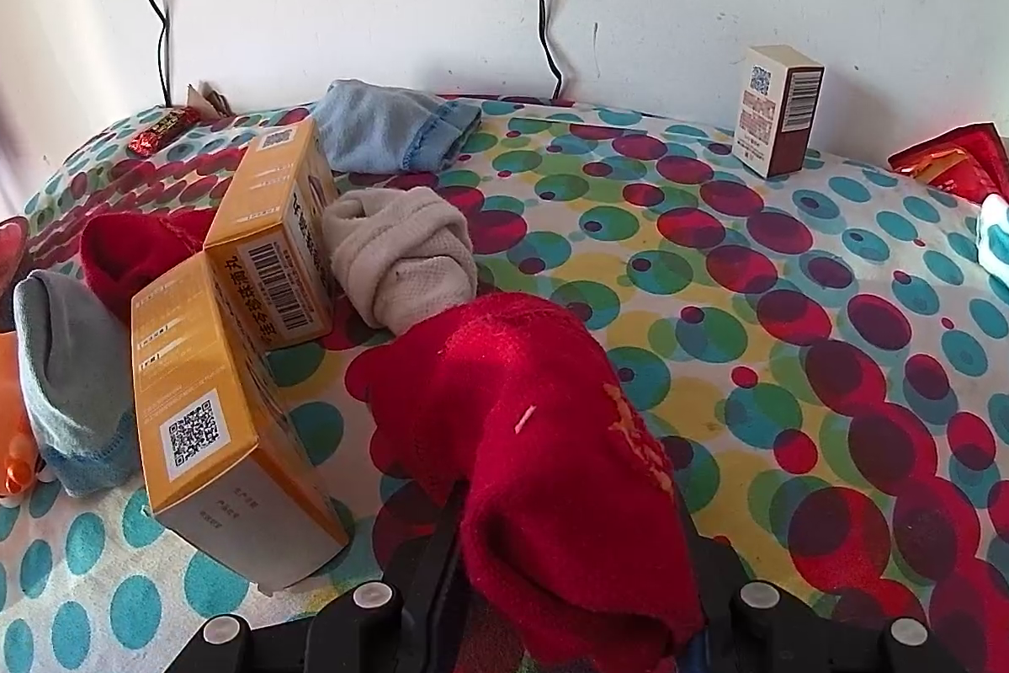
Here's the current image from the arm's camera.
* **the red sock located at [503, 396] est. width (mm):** 35
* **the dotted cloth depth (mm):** 147
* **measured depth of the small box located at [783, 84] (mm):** 191
